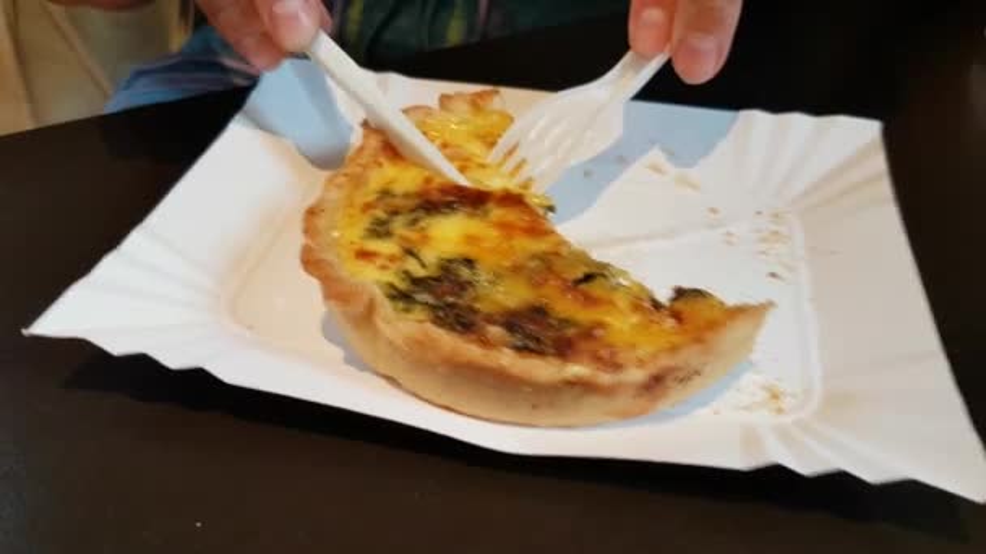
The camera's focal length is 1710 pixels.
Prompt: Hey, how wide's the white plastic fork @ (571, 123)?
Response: Something like 2.2 cm.

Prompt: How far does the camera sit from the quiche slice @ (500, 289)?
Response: Somewhere near 44.4 cm.

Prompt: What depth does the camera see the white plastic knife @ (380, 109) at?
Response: 49.2 cm from the camera.

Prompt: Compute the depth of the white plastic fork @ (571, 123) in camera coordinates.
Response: 52.2 cm or so.

